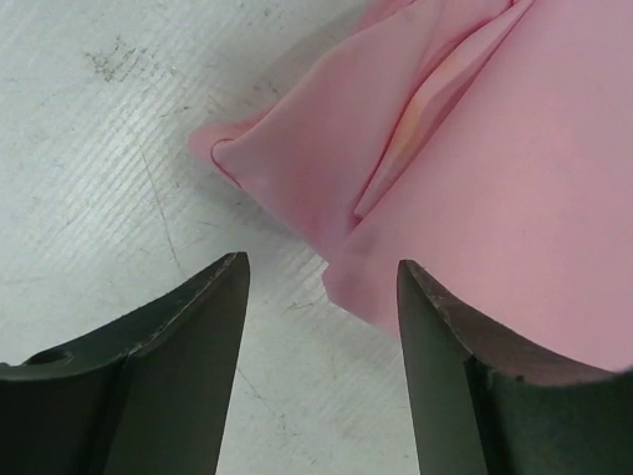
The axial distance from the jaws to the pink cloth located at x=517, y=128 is 6 cm.
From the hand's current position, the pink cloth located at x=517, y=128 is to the right.
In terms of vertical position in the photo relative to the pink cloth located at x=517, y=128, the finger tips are further down.
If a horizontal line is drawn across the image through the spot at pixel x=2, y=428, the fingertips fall above it.
